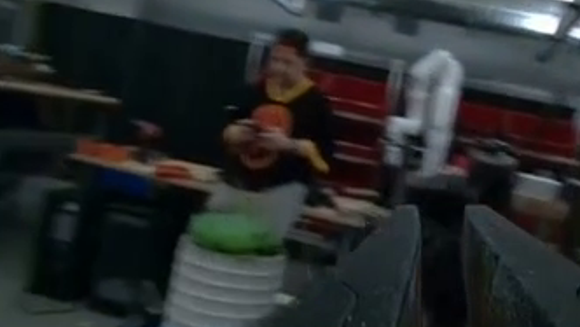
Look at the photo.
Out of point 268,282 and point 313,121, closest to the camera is point 268,282.
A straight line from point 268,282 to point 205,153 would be 3.52 meters long.
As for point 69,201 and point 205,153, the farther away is point 205,153.
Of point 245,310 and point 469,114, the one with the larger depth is point 469,114.
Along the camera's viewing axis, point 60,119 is 4.17 meters out.
